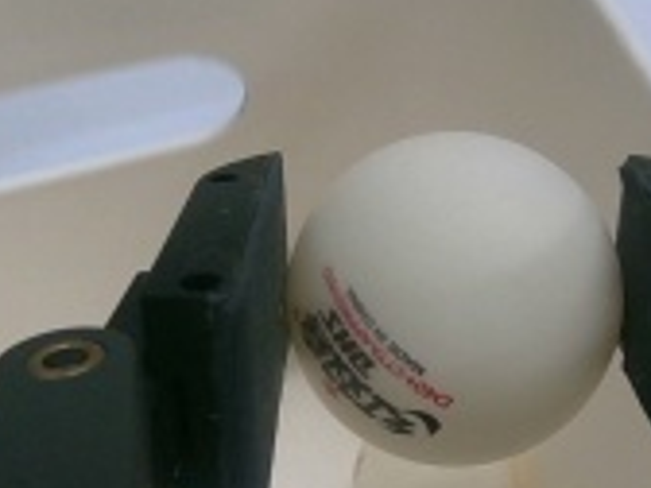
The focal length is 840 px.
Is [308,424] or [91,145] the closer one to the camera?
[308,424]

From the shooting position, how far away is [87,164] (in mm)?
186

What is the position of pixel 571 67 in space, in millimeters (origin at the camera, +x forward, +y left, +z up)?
(129, -38, 27)

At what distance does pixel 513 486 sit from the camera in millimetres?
220

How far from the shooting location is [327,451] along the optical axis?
0.232m

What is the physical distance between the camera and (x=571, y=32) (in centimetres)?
12.6

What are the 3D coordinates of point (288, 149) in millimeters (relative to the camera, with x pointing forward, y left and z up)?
(189, 8, 21)

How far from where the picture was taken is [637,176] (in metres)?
0.103

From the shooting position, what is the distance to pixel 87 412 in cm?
7.2

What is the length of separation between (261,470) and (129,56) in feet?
0.308

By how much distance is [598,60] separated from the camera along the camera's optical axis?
0.123 metres

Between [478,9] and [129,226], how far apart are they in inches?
3.92

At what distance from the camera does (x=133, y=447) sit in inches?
2.66

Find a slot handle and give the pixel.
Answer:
(25, 156)

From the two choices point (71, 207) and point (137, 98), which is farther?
point (137, 98)

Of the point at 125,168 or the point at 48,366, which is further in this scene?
the point at 125,168

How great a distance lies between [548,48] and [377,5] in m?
0.037
